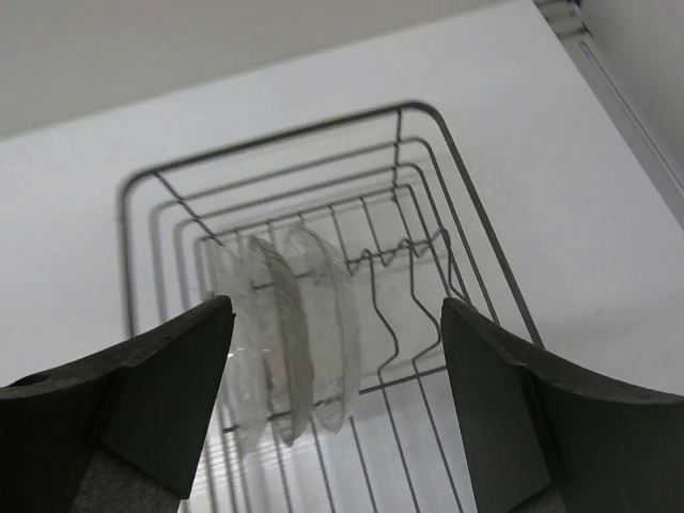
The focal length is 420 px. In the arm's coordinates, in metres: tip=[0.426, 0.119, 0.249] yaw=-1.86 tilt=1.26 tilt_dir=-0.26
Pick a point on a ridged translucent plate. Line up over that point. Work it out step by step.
Ridged translucent plate: pixel (281, 314)
Going straight down, the gripper lands at: (362, 358)
Error right in the picture ≈ -0.044 m
Error up in the picture ≈ 0.020 m
Picture right, in the arm's axes = (cos(yaw), sin(yaw)) = (cos(-1.86), sin(-1.86)) = (-0.285, -0.958)
Picture up, in the arm's axes = (-sin(yaw), cos(yaw)) = (0.958, -0.285)
Move = error right × picture right + error up × picture up = -0.044 × (-0.285, -0.958) + 0.020 × (0.958, -0.285) = (0.032, 0.036) m
Target = tip + move = (0.426, 0.119) + (0.032, 0.036) = (0.458, 0.155) m
Distance to move = √(0.032² + 0.036²) = 0.048 m
Lined up to begin with (within 0.02 m)? 0.048 ≥ 0.02, so no
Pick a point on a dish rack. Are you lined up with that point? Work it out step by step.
Dish rack: pixel (376, 179)
Going straight down, the gripper lands at: (362, 358)
Error right in the picture ≈ 0.007 m
Error up in the picture ≈ 0.193 m
Picture right, in the arm's axes = (cos(yaw), sin(yaw)) = (cos(-1.86), sin(-1.86)) = (-0.285, -0.958)
Picture up, in the arm's axes = (-sin(yaw), cos(yaw)) = (0.958, -0.285)
Move = error right × picture right + error up × picture up = 0.007 × (-0.285, -0.958) + 0.193 × (0.958, -0.285) = (0.183, -0.062) m
Target = tip + move = (0.426, 0.119) + (0.183, -0.062) = (0.609, 0.057) m
Distance to move = √(0.183² + (-0.062)²) = 0.193 m
Lined up (within 0.02 m)? 0.193 ≥ 0.02, so no
